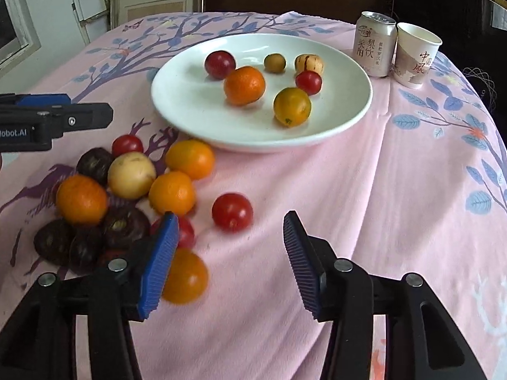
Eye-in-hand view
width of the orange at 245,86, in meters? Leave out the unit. 0.04
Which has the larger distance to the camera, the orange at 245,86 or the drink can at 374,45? drink can
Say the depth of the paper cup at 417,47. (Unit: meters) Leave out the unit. 0.24
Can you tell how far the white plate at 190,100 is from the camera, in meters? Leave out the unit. 0.29
